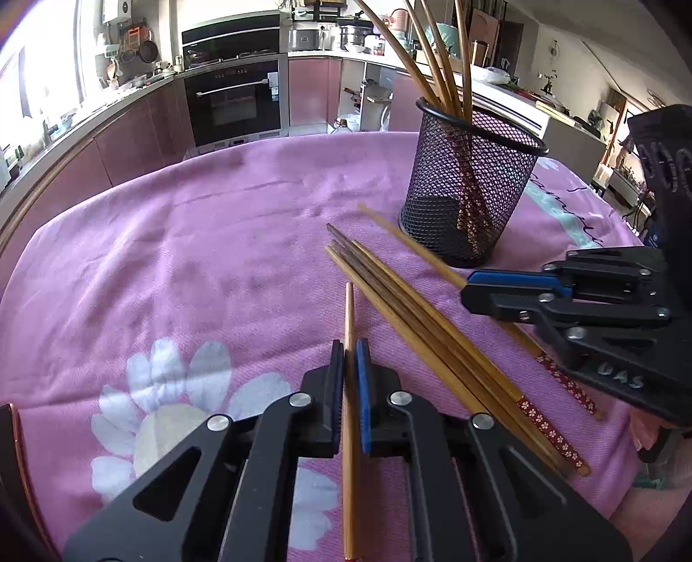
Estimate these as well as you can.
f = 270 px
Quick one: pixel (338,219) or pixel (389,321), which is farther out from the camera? pixel (338,219)
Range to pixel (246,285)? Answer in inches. 5.9 inches
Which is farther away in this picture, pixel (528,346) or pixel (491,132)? pixel (528,346)
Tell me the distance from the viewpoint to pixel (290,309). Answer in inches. 5.6 inches
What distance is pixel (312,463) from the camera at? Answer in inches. 3.7 inches
